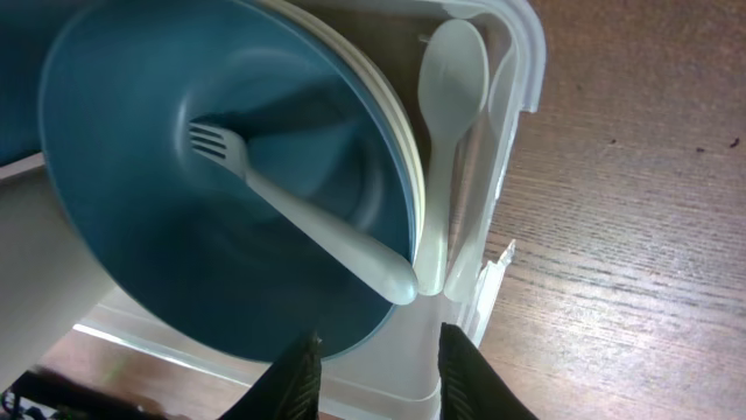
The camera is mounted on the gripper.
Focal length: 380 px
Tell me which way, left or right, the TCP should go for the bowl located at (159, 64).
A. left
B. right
A
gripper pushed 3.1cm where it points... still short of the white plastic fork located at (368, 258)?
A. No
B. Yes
B
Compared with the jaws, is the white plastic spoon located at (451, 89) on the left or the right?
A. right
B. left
A
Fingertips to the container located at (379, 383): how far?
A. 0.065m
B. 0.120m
B
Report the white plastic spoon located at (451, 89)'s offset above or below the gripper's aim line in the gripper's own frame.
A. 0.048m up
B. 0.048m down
A
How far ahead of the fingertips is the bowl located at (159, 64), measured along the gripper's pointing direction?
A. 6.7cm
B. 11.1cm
B
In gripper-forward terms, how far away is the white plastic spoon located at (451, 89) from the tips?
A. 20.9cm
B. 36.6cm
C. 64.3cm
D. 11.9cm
D
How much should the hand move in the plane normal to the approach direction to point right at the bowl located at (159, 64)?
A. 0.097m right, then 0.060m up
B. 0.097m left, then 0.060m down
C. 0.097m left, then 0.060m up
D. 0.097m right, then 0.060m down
C
